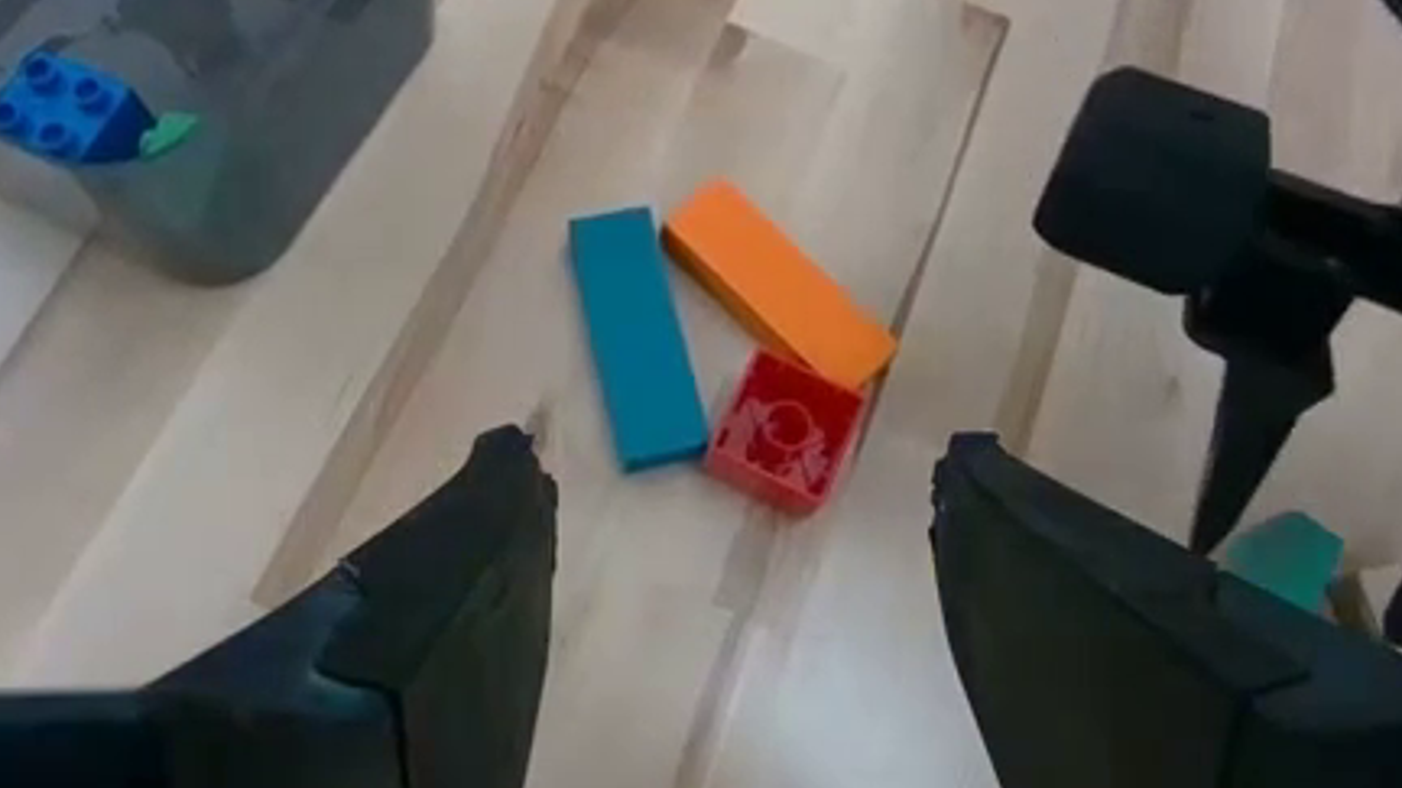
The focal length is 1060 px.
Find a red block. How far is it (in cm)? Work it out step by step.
Pixel: (790, 419)
Endpoints: (757, 493), (815, 377)
Size in pixels = √((815 - 757)² + (493 - 377)²) = 130 px
True size ≈ 3.4 cm
Distance from the camera = focal length × true size / size in pixels = 1060 × 3.4 / 130 = 27.7 cm
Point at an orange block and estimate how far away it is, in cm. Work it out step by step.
Pixel: (725, 241)
Endpoints: (686, 206), (872, 377)
Size in pixels = √((872 - 686)² + (377 - 206)²) = 253 px
True size ≈ 7.2 cm
Distance from the camera = focal length × true size / size in pixels = 1060 × 7.2 / 253 = 30.2 cm
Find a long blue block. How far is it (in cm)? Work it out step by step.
Pixel: (618, 257)
Endpoints: (606, 214), (668, 463)
Size in pixels = √((668 - 606)² + (463 - 214)²) = 257 px
True size ≈ 7.4 cm
Distance from the camera = focal length × true size / size in pixels = 1060 × 7.4 / 257 = 30.5 cm
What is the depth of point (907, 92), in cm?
34.1
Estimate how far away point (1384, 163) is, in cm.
34.2
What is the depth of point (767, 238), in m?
0.302
